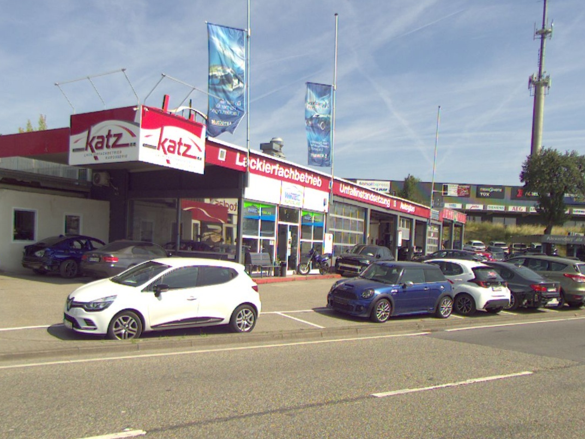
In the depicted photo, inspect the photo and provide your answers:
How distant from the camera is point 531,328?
510 inches

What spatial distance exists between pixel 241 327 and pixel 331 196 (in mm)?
16842

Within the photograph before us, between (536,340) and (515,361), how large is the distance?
104 inches

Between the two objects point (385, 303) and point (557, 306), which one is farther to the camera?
point (557, 306)

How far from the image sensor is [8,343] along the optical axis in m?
7.84

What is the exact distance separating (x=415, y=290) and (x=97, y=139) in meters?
9.92

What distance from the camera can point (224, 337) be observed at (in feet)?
31.8

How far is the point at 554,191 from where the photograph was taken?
8526 centimetres

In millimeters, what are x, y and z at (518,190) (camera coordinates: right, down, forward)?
(32998, -3960, 84474)

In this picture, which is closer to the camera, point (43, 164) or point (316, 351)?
point (316, 351)

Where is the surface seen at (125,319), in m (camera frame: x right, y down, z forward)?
(-3.01, 1.72, 9.29)

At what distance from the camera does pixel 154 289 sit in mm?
9985

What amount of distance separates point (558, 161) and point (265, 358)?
81950mm

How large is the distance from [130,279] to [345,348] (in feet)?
13.4

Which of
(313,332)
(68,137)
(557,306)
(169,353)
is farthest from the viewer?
(557,306)

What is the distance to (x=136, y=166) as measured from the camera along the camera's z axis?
22139mm

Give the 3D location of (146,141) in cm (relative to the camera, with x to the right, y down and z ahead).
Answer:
(-423, -217, 1527)

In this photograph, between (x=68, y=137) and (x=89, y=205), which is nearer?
(x=68, y=137)

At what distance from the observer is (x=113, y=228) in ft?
73.4

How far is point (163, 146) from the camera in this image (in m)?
15.8

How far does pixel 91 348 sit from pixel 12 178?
47.3 ft

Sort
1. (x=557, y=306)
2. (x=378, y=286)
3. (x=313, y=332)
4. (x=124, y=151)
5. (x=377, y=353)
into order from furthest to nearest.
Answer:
1. (x=557, y=306)
2. (x=124, y=151)
3. (x=378, y=286)
4. (x=313, y=332)
5. (x=377, y=353)

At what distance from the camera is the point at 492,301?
53.8 feet
